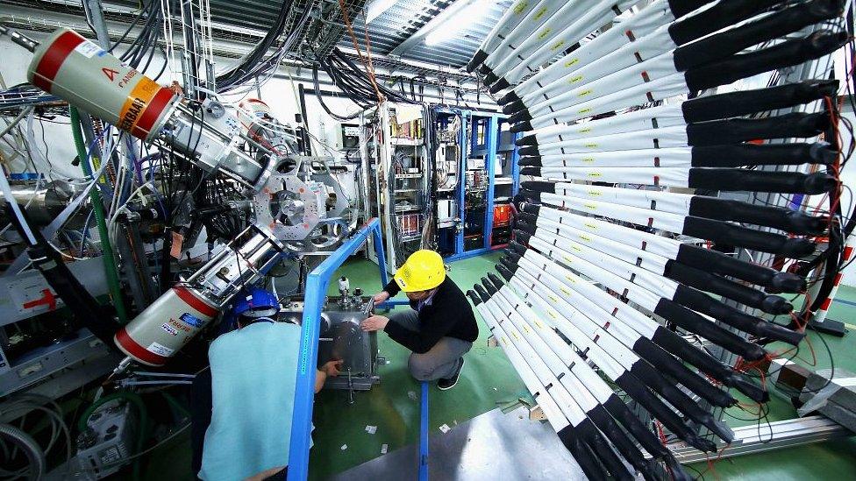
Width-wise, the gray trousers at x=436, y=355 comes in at 1 foot.
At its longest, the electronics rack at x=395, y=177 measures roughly 6 feet.
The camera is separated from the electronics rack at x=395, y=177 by 12 feet.
